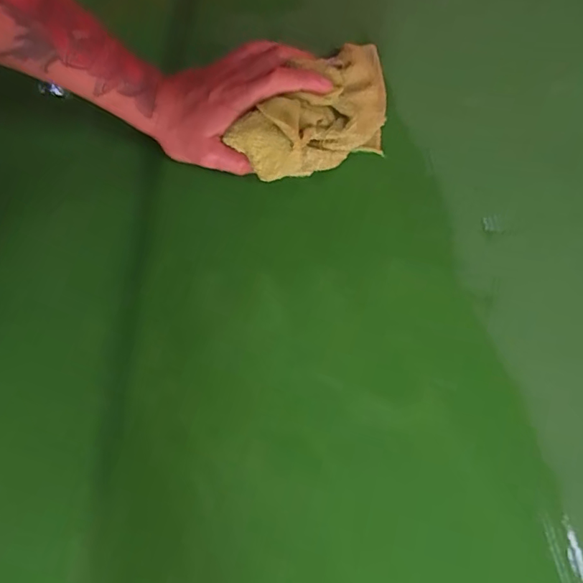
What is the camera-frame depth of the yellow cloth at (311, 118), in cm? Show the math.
Edge pixels: (221, 140), (385, 92)
Actual span across the view ≈ 14.5 cm
Span in pixels = sqrt((385 - 221)^2 + (140 - 92)^2) = 171 px
Focal length ≈ 500 px
Depth = focal length * actual span / span in pixels = 500 * 14.5 / 171 = 42.4 cm
